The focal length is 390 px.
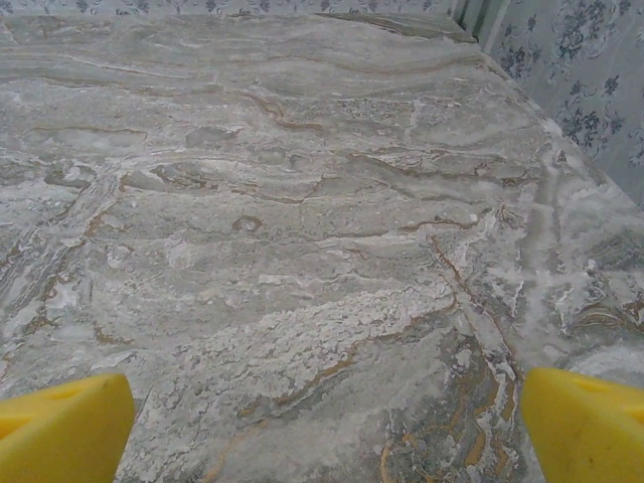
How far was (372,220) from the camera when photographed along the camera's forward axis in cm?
21.0

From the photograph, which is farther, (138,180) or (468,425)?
(138,180)

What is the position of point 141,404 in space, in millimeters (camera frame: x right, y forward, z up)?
(-67, 144, -60)

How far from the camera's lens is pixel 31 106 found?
251 millimetres

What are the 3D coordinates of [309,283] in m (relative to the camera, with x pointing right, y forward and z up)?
(-0.007, 0.182, -0.020)

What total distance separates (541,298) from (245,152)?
179 millimetres

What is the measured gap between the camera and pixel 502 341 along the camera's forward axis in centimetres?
16.9

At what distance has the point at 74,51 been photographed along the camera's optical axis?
296 mm

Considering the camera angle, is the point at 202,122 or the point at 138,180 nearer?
the point at 138,180

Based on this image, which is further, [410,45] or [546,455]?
[410,45]

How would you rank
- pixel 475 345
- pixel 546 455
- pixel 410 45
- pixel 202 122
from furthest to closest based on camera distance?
pixel 410 45 → pixel 202 122 → pixel 475 345 → pixel 546 455

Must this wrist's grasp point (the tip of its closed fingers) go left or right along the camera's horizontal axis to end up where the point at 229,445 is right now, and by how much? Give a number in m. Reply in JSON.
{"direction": "left", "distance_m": 0.034}

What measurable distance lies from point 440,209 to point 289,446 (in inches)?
5.62

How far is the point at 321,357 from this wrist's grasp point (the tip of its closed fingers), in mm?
67

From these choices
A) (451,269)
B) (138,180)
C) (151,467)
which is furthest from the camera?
(138,180)

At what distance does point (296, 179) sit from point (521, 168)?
143mm

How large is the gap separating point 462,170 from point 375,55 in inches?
5.80

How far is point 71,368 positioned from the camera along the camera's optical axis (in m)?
0.150

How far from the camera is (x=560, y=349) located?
0.168 meters

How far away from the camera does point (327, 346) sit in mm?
163

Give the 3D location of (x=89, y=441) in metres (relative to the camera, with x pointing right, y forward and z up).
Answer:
(-0.048, 0.079, -0.041)

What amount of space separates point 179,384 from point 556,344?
0.158 meters

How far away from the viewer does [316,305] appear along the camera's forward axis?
17.5 centimetres

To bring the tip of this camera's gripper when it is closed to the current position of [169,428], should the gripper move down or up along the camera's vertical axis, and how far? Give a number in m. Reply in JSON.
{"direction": "down", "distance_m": 0.031}

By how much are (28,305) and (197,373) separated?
81 mm

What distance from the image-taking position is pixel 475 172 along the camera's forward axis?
0.241 m

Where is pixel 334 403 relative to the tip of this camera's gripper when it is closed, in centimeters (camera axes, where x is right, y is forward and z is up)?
(0.3, 5.5, -2.6)
